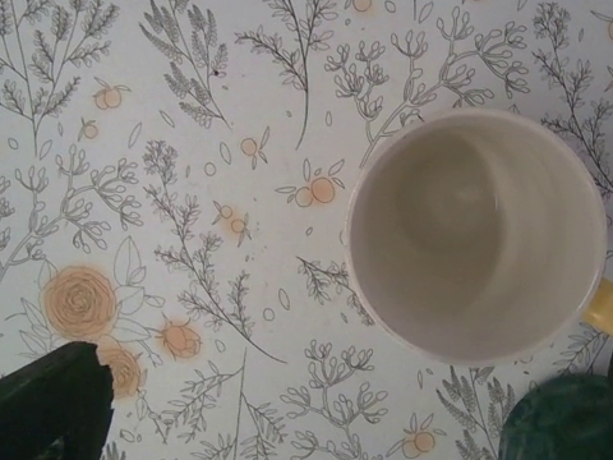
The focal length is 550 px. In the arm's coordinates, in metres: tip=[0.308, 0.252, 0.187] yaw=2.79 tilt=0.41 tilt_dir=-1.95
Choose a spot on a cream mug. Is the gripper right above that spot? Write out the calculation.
Cream mug: pixel (475, 221)
Going straight down, the gripper lands at: (372, 273)
Error right in the image ≈ 0.051 m
Error up in the image ≈ 0.006 m
Image right, in the arm's axes = (cos(yaw), sin(yaw)) = (cos(2.79), sin(2.79)) = (-0.939, 0.344)
Image up, in the arm's axes = (-sin(yaw), cos(yaw)) = (-0.344, -0.939)
Move = error right × image right + error up × image up = 0.051 × (-0.939, 0.344) + 0.006 × (-0.344, -0.939) = (-0.050, 0.012) m
New position = tip + move = (0.308, 0.252) + (-0.050, 0.012) = (0.258, 0.264) m
Length of the move = √((-0.050)² + 0.012²) = 0.051 m
Lined up (within 0.02 m)? 0.051 ≥ 0.02, so no
